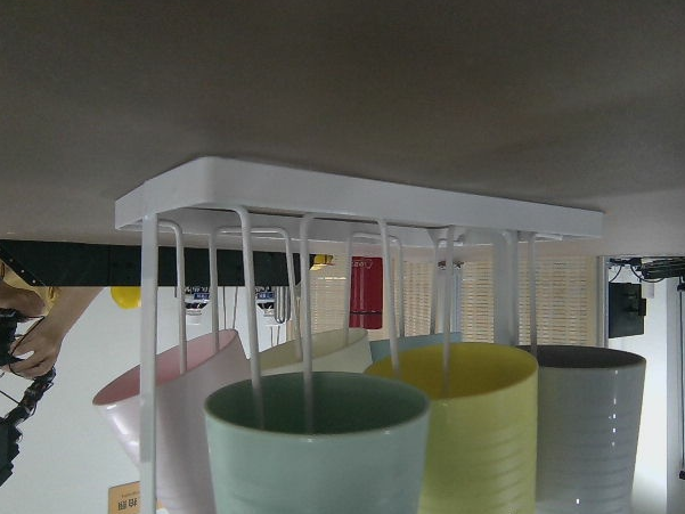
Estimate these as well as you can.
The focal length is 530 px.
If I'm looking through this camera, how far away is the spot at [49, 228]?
~40.2 cm
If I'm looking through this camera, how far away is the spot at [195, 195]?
~16.8 cm
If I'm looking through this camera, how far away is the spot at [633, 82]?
~10.2 cm
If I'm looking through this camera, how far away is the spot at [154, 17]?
~7.9 cm
